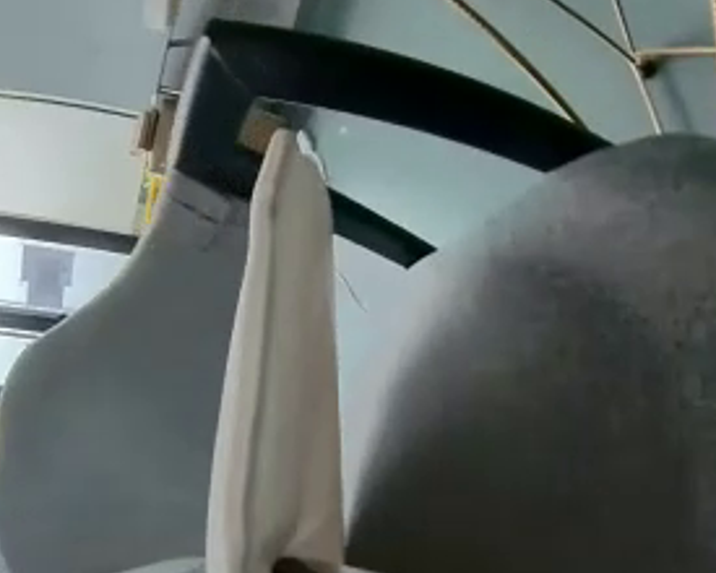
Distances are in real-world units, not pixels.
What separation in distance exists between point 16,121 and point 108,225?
100.8 centimetres

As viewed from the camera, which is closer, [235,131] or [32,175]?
[235,131]

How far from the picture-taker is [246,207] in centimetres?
25.8

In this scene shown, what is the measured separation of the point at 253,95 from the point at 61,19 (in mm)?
2848

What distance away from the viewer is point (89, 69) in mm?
2012

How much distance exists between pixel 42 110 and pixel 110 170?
0.65 metres

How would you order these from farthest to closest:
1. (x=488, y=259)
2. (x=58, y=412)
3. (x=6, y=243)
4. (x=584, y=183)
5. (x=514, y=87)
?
1. (x=6, y=243)
2. (x=514, y=87)
3. (x=58, y=412)
4. (x=488, y=259)
5. (x=584, y=183)

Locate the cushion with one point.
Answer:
(274, 355)

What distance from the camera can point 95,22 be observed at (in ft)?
6.36

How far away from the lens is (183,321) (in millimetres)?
304

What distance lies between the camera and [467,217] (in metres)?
0.95

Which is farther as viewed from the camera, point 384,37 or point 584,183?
point 384,37

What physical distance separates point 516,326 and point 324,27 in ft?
7.08

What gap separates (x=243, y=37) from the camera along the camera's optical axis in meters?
0.16

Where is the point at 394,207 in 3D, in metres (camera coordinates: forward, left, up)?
(1.178, -0.107, 0.228)

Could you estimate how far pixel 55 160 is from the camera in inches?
88.49

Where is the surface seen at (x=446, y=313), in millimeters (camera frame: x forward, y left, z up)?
(258, -56, -17)

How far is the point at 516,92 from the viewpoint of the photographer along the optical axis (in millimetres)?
844
